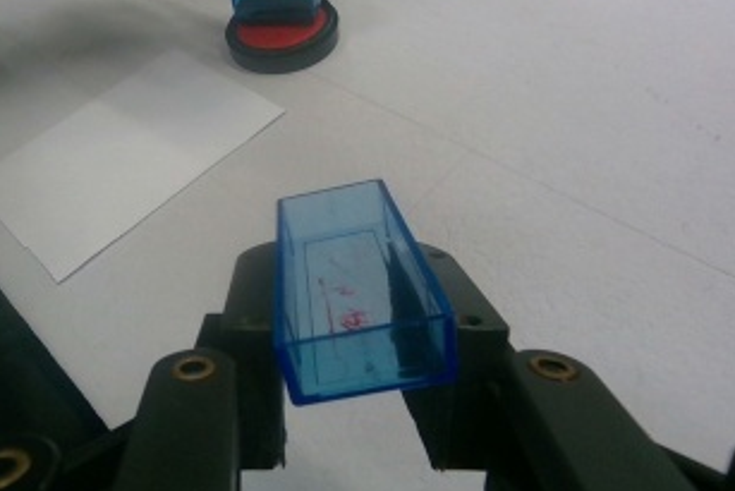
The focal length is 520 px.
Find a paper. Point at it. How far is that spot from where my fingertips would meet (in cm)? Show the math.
Where the fingertips would meet: at (334, 285), depth ≈ 11.2 cm
Paper: at (84, 180), depth ≈ 27.4 cm
Ahead = object depth - fingertip depth = 27.4 - 11.2 = 16.2 cm
Right of the fingertips ≈ -11.9 cm
Down from the fingertips ≈ -4.6 cm
Total distance = sqrt(ahead^2 + right^2 + down^2) = sqrt(16.2^2 + (-11.9)^2 + (-4.6)^2) = 20.6 cm
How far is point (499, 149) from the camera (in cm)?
24.8
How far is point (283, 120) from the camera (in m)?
0.281
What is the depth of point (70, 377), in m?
0.211
